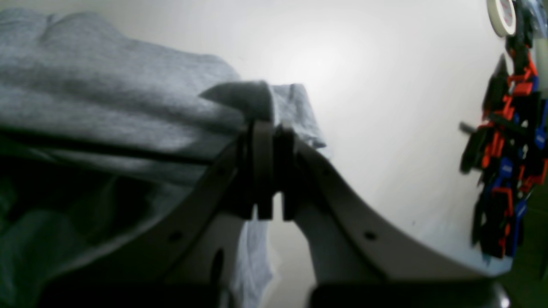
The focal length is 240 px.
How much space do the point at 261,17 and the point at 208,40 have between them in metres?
0.061

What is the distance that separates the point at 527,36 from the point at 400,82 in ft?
1.499

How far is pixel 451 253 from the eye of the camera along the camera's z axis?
450mm

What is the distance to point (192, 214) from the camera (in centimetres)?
6.5

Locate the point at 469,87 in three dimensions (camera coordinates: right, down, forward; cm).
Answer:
(37.9, -13.0, 45.3)

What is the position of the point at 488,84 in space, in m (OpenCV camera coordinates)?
(0.462, -0.150, 0.500)

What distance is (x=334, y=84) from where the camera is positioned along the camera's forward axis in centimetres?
27.5

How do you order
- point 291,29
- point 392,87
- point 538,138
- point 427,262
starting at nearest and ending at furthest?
point 427,262 → point 291,29 → point 392,87 → point 538,138

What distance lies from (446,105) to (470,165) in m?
0.141

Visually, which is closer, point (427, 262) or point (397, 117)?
point (427, 262)

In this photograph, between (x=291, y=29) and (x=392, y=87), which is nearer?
(x=291, y=29)

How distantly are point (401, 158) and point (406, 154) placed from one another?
15mm

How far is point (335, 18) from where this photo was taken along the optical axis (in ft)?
0.891

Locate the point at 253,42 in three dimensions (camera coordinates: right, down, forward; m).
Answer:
(-0.020, -0.106, 0.222)

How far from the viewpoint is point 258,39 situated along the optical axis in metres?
0.223

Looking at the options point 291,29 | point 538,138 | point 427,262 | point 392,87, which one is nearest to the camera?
point 427,262

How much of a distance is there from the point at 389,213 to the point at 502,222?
32.4 centimetres

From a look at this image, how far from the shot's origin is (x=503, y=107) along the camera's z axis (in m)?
0.459

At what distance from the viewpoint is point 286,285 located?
0.259 m

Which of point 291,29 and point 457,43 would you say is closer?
point 291,29

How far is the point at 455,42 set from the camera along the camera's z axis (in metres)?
0.417

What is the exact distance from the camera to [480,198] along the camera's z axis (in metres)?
0.497

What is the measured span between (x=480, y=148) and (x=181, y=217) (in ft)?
1.821
